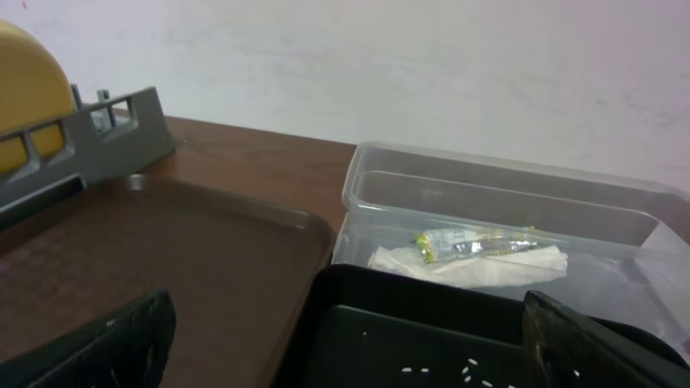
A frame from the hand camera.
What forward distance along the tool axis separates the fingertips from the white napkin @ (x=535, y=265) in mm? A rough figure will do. Around 208 millimeters to go.
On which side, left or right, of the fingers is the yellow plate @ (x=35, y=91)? Going by the photo, left.
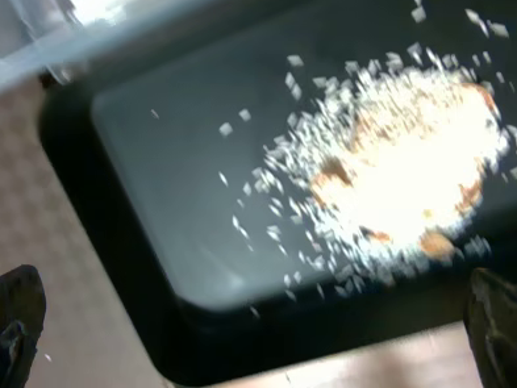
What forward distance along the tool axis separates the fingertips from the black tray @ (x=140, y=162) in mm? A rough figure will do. Around 160 millimeters to go.
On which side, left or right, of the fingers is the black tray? Going by the photo, left.
